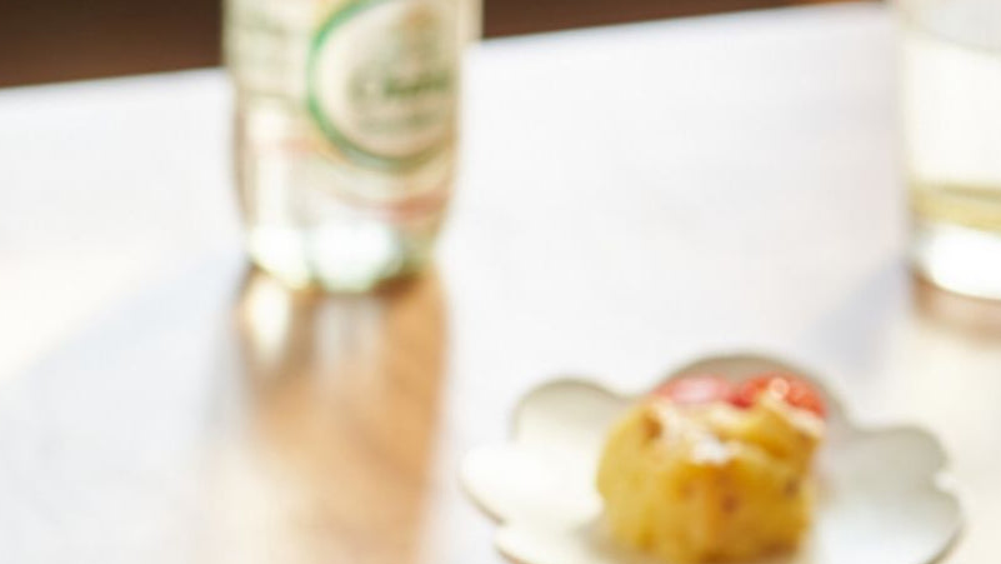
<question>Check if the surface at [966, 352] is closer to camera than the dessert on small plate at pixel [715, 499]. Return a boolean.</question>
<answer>false</answer>
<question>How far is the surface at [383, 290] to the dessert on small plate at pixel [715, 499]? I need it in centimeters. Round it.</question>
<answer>26 centimeters</answer>
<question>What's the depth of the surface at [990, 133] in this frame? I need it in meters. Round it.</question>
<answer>1.15 meters</answer>
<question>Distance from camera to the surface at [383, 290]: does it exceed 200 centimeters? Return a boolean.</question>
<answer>false</answer>
